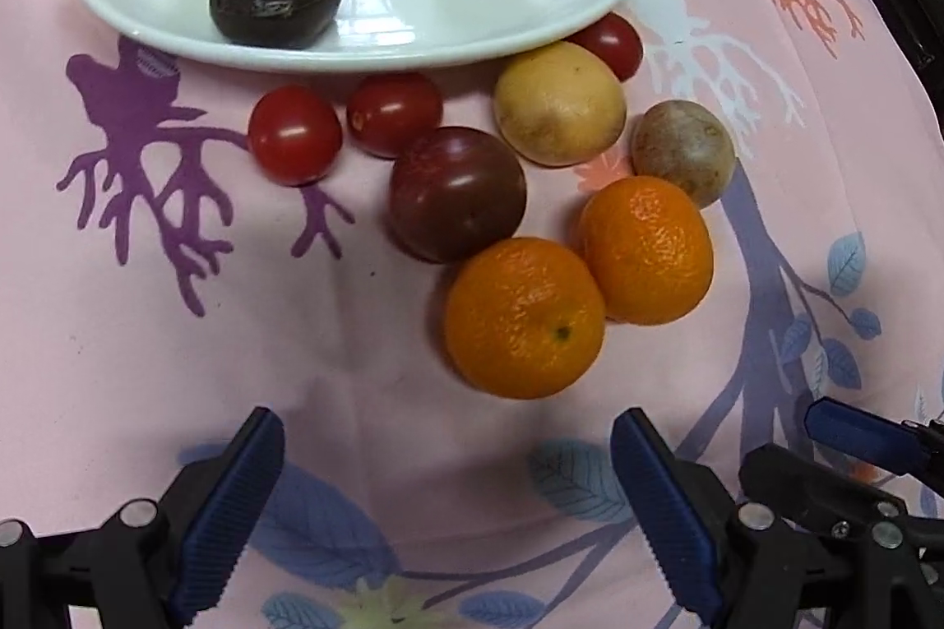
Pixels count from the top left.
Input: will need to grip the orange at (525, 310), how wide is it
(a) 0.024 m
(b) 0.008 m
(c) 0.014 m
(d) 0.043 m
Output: d
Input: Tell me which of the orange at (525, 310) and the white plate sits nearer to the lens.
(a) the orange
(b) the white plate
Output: a
